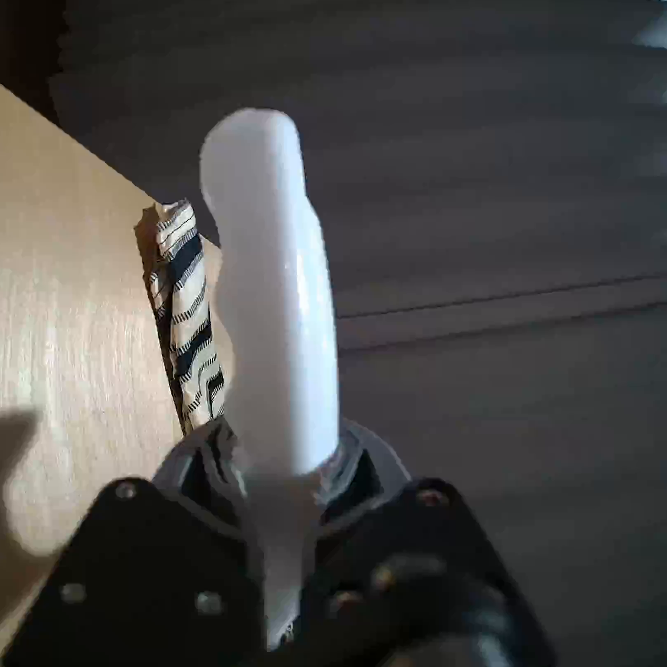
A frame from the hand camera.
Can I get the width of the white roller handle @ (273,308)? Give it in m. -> Approximately 0.026 meters
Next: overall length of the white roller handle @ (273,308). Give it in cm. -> Approximately 8.3 centimeters
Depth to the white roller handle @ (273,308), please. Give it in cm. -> Approximately 8.5 centimeters
